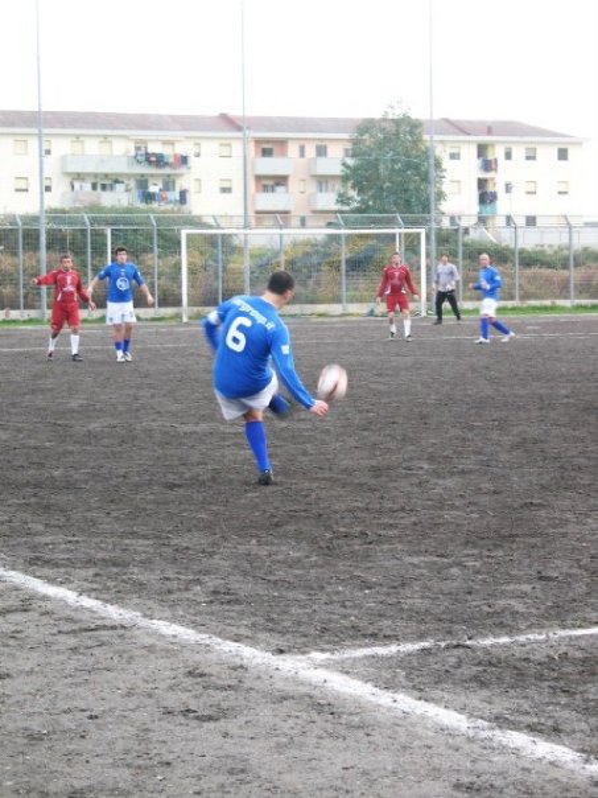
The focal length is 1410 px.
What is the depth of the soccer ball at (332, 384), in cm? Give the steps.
Endpoints: (332, 363), (332, 400)
Real span ≈ 26.2 cm
Span in the image = 400 - 363 = 37 px
Depth = focal length × real span / span in the image = 1410 × 26.2 / 37 = 998.4 cm
